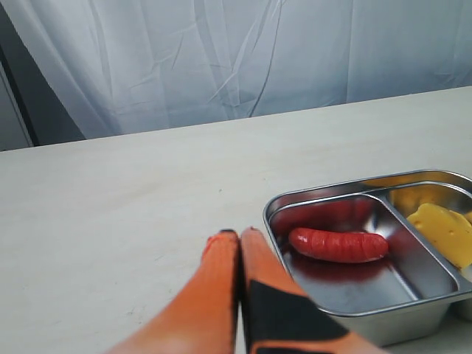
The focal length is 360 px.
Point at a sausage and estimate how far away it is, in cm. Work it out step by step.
Pixel: (343, 247)
Edges: (290, 242), (388, 250)
Span in the image = √((388 − 290)² + (250 − 242)²) = 98 px
Physical span ≈ 9.2 cm
Depth = focal length × physical span / span in the image = 360 × 9.2 / 98 = 33.8 cm
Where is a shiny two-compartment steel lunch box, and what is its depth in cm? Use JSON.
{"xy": [371, 291], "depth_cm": 33.1}
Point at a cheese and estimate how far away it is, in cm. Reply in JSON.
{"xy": [446, 228], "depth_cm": 33.7}
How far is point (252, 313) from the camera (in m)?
0.072
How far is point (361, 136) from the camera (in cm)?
59.9
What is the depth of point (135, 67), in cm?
69.2
